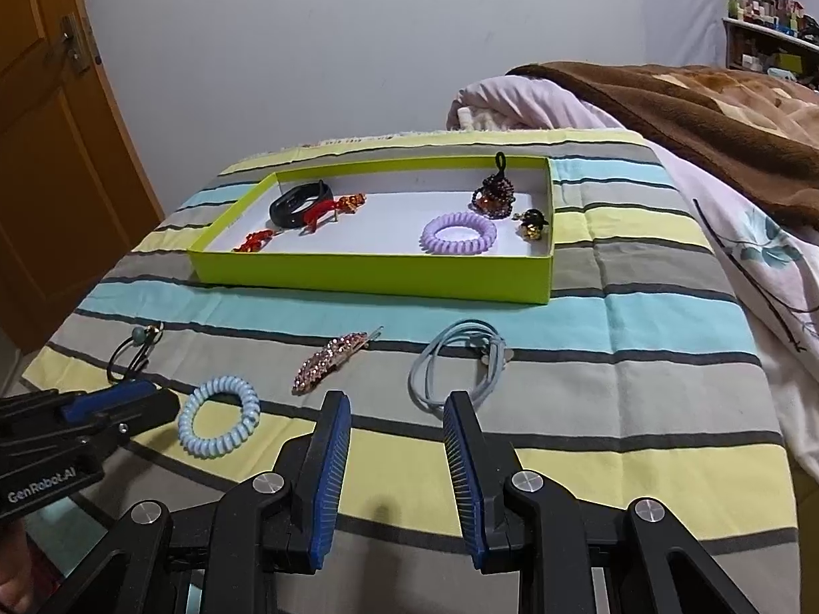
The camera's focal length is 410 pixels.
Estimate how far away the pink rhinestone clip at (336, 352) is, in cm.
23.0
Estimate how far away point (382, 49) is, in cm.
117.0
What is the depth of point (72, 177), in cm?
87.2
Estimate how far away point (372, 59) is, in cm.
118.4
